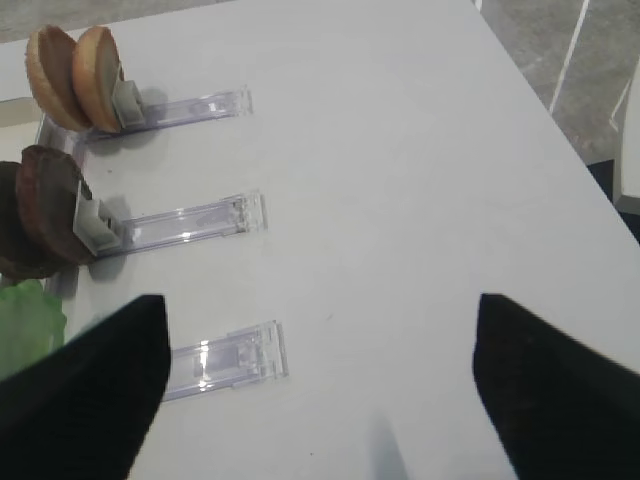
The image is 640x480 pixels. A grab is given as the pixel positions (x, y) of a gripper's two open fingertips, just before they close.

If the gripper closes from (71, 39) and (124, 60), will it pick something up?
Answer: Yes

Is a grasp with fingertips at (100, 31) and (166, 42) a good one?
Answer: No

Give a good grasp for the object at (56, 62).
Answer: [[18, 72], [121, 57]]

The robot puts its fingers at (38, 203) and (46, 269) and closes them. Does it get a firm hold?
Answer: No

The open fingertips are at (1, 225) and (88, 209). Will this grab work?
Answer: Yes

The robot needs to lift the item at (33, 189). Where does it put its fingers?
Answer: [[6, 206], [93, 185]]

